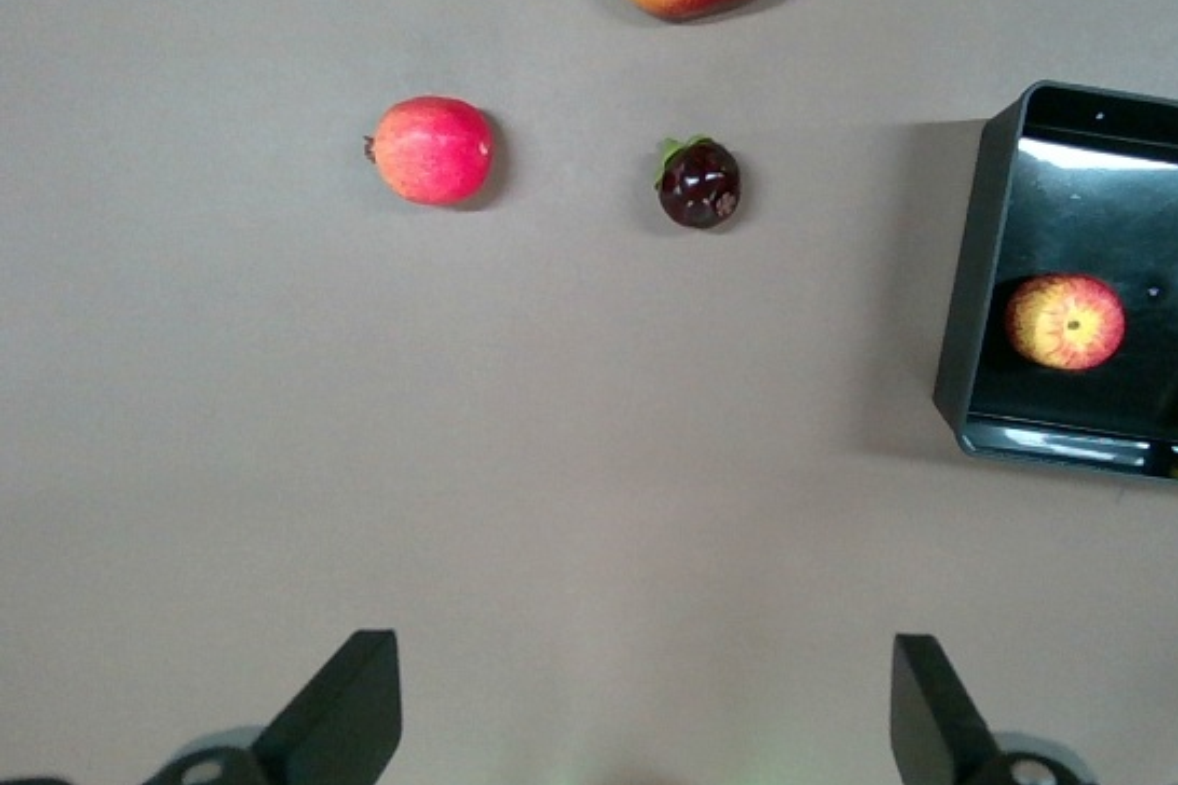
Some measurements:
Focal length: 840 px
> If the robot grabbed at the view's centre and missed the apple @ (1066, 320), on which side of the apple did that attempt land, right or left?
left
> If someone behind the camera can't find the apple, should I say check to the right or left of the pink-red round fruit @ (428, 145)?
right
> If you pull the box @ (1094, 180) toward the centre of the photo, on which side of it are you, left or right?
left
